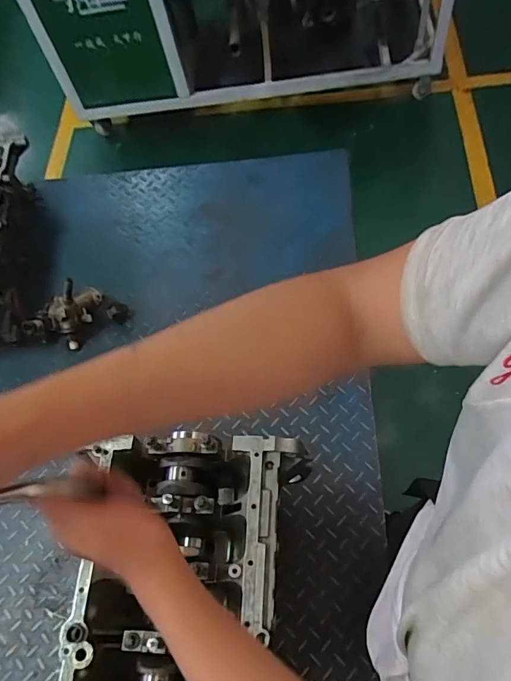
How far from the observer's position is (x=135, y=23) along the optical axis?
2208 millimetres

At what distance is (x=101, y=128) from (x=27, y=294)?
181.2 centimetres

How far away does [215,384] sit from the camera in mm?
303

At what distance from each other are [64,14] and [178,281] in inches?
64.29

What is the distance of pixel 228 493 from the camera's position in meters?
0.694

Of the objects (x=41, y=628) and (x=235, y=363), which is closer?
(x=235, y=363)

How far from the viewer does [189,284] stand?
3.636ft

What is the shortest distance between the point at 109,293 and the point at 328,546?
72.8 cm

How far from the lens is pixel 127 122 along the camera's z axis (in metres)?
2.654

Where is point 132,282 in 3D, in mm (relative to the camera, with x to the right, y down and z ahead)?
(-271, -107, 1110)

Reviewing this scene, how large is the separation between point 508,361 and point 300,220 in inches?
40.71

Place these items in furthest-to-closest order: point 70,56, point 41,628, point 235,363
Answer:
point 70,56 > point 41,628 > point 235,363

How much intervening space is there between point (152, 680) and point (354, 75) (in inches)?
105.91

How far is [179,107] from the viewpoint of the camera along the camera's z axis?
261.0cm

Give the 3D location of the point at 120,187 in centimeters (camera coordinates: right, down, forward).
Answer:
(-33.8, -36.0, 131.1)

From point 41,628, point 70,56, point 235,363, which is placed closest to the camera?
point 235,363

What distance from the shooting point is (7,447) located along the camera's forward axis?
24.1 centimetres

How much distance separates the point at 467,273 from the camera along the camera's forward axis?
0.873 ft

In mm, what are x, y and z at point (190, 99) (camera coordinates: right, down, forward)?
(-305, -1118, 2589)

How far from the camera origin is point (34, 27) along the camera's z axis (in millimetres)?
2256

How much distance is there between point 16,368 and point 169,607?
0.886m
